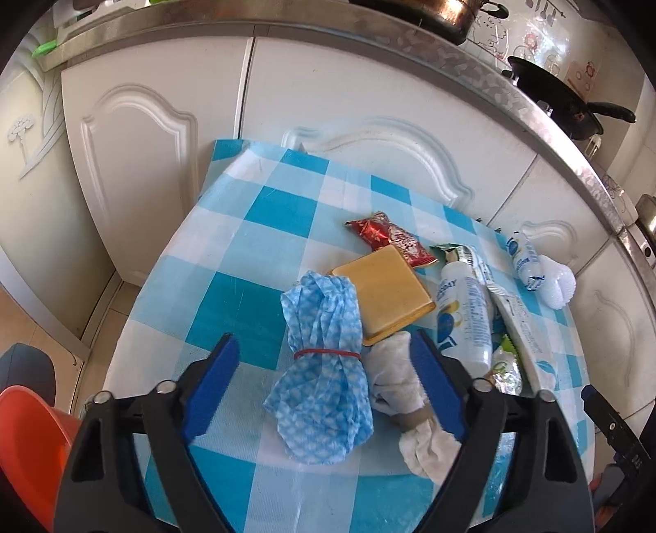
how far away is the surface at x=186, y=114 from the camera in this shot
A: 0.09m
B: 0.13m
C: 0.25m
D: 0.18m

C

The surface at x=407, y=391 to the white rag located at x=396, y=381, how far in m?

0.01m

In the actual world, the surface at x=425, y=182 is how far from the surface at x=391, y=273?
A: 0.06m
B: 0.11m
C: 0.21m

C

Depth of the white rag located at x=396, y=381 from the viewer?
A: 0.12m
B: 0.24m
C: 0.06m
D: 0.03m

A

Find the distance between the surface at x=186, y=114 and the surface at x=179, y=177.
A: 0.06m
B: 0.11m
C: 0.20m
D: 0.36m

B

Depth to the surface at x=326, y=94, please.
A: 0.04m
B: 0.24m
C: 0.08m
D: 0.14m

B

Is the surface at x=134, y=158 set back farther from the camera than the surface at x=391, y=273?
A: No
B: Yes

B

